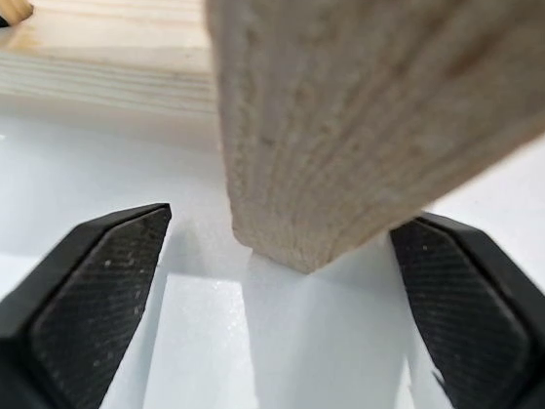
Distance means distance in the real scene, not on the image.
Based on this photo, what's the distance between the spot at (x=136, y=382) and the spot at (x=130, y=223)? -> 2 inches
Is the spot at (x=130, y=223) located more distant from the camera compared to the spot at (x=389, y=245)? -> no
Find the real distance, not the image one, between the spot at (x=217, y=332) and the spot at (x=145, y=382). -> 1 inch
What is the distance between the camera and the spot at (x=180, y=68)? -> 4 inches
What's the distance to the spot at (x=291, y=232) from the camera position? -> 3 inches
